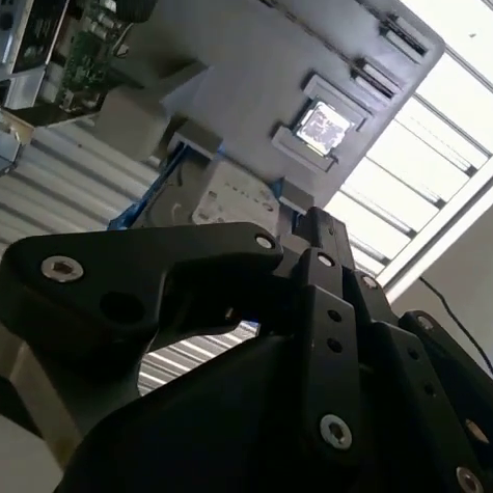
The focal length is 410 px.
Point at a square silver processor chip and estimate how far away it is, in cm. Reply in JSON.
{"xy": [323, 129], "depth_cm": 32.7}
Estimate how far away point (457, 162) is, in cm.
36.2
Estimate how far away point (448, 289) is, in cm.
142.1
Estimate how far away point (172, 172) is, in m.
0.284
